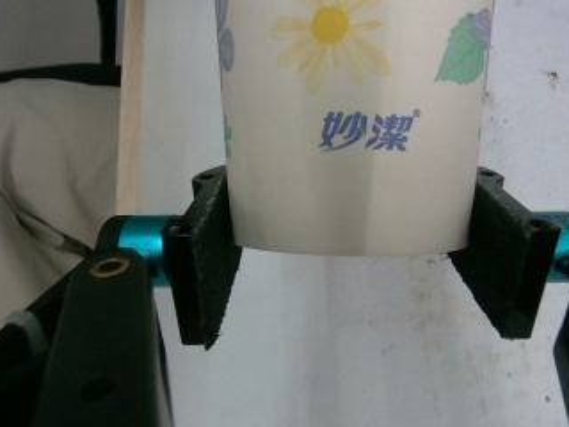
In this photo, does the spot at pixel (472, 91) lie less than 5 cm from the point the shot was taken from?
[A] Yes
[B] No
[B] No
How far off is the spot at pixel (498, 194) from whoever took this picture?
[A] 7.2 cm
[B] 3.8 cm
[A] 7.2 cm
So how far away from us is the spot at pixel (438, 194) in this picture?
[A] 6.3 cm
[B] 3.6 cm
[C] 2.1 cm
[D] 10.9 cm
[A] 6.3 cm
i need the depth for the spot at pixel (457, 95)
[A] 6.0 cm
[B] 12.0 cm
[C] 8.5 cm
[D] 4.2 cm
[A] 6.0 cm
